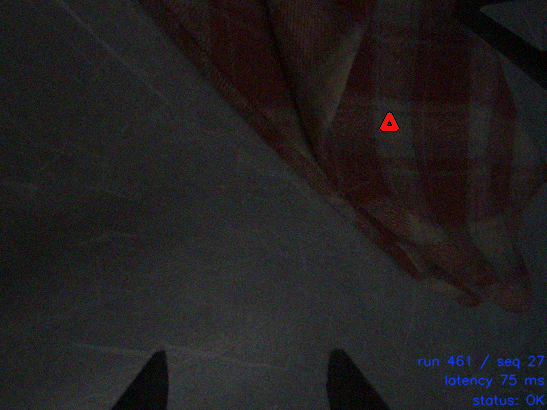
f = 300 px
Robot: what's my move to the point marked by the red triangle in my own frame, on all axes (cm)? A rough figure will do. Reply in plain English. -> Using the gripper's own axes, the move from the fingertips to the point marked by the red triangle is 10cm right, 4cm up and 15cm forward.
